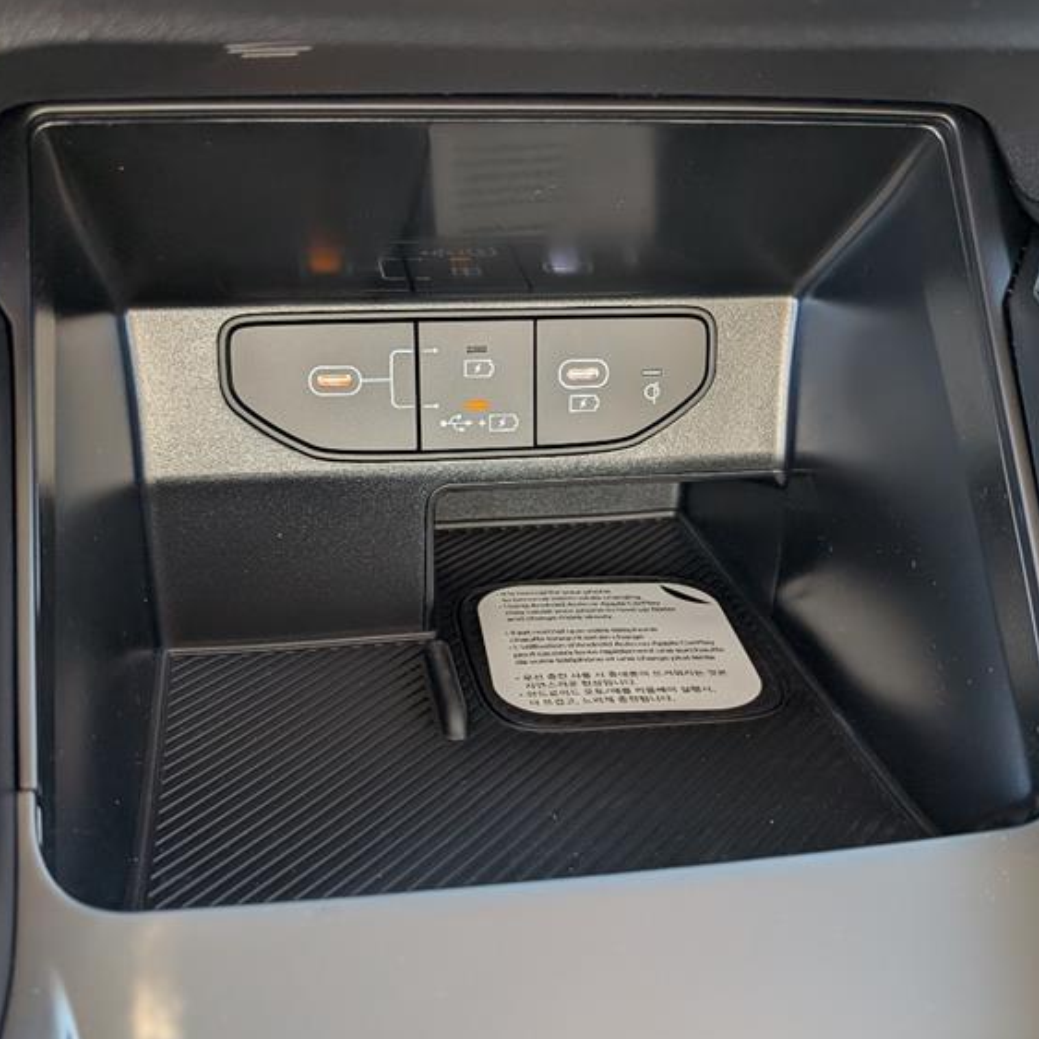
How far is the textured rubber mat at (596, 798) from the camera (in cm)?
36.1
